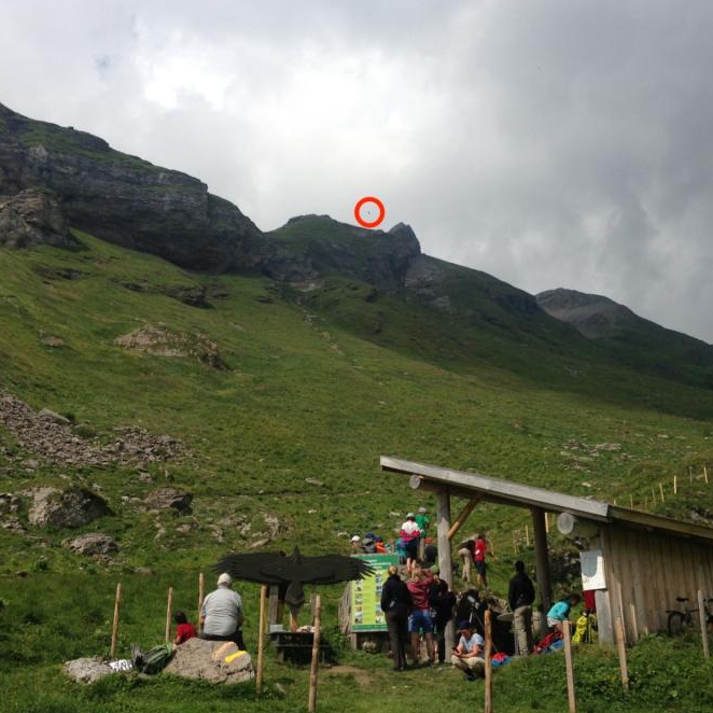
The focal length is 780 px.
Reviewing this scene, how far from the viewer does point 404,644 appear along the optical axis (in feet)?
61.1

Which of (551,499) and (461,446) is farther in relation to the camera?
(461,446)

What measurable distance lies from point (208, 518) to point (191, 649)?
22.7 meters

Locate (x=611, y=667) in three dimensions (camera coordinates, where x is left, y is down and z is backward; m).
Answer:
(-4.49, 5.48, -13.65)

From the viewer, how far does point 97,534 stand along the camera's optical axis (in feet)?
104

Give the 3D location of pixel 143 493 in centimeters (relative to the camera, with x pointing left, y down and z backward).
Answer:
(1076, 696, -3952)

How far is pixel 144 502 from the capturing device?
38077 millimetres

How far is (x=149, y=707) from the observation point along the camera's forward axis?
12322 mm

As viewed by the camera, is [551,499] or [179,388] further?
[179,388]

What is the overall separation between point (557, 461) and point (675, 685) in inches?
1716

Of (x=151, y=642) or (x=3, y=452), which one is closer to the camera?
(x=151, y=642)

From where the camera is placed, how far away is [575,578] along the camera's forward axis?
24.3m

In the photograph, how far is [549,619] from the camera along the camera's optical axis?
1659cm

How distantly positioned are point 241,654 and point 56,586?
1046 cm

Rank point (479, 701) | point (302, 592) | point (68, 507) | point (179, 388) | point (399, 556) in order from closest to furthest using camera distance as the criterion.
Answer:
point (479, 701)
point (302, 592)
point (399, 556)
point (68, 507)
point (179, 388)

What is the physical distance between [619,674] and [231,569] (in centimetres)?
946

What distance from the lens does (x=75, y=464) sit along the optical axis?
4192 centimetres

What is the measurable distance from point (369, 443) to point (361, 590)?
40.2 m

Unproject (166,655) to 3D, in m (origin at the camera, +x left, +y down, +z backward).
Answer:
(3.58, 5.64, -14.68)

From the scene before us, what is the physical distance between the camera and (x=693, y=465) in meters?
31.8

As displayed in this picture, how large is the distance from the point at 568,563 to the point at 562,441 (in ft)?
132

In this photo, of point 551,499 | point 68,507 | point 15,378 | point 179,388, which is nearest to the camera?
point 551,499

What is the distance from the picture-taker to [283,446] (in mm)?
55507
